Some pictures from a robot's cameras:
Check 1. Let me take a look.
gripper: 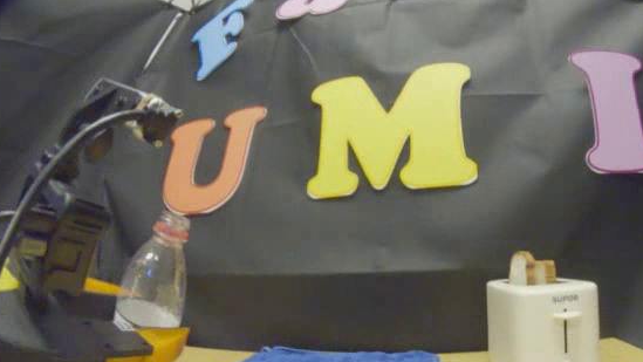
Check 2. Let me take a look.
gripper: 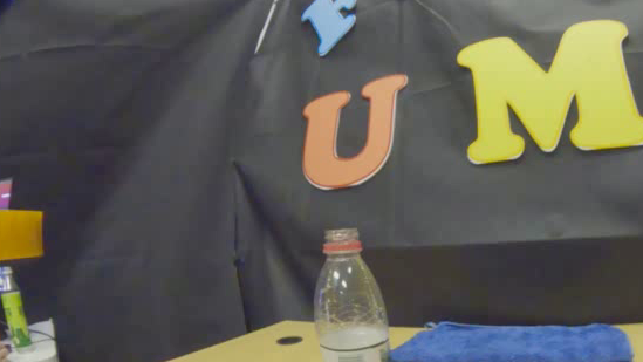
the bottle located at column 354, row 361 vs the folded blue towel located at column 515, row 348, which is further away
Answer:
folded blue towel
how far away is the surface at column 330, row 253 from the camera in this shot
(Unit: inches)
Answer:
11.8
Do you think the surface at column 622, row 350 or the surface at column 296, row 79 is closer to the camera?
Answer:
surface at column 622, row 350
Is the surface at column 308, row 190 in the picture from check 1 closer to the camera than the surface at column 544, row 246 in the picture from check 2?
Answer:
no
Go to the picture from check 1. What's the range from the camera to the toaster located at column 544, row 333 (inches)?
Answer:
14.2
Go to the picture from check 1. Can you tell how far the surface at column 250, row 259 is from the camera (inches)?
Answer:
32.6
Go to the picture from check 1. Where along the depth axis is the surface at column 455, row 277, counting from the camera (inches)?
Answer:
25.0
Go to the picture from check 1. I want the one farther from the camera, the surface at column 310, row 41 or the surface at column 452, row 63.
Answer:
surface at column 310, row 41
